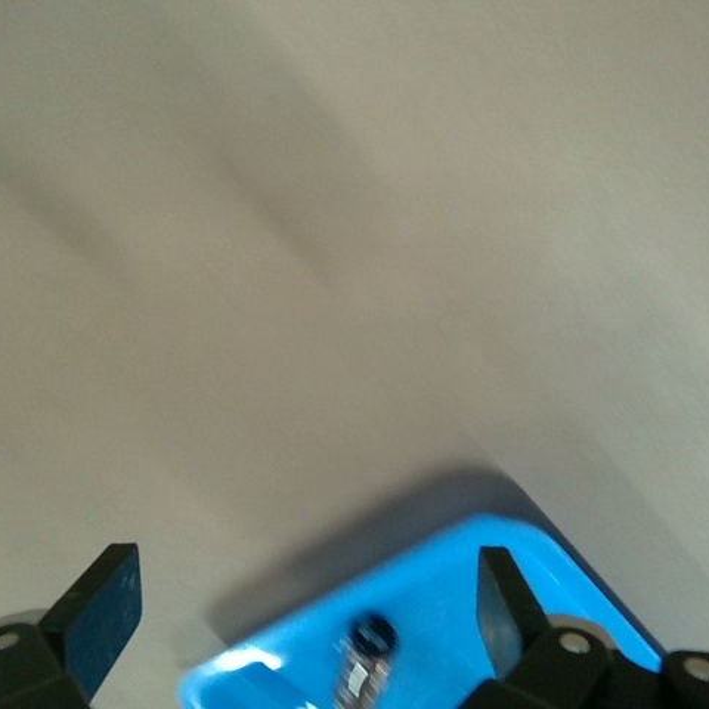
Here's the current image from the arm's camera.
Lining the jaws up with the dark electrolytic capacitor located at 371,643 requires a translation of 2.5 cm to the right and 11.3 cm down.
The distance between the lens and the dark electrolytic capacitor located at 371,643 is 32.5 cm.
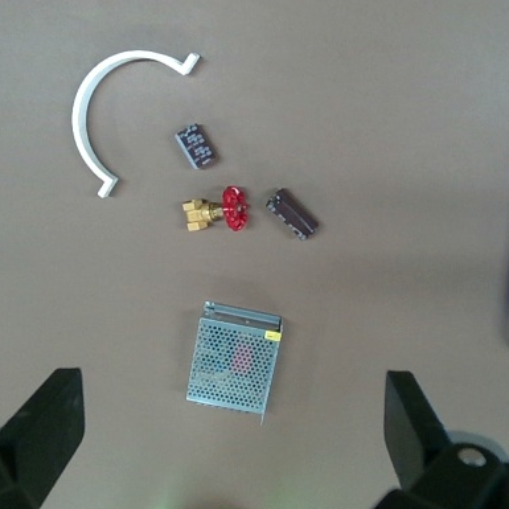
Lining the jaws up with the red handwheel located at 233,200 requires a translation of 2.8 cm to the left and 3.1 cm up.
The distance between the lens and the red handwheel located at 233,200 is 58.3 cm.
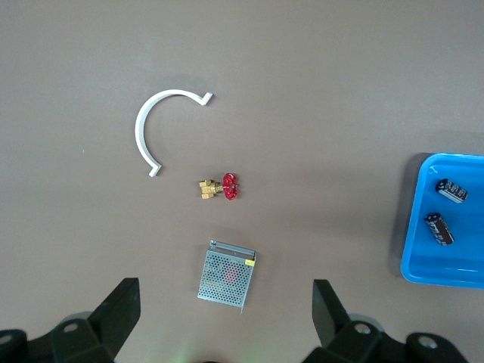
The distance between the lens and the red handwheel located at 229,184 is 55.4 cm.
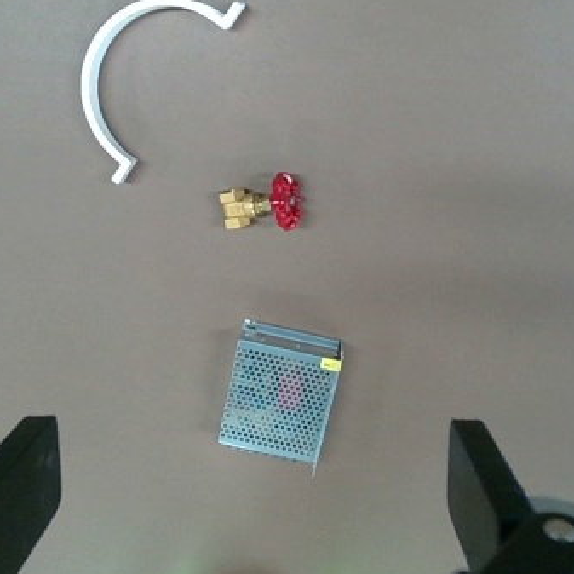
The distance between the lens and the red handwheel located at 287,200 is 58.5 cm.
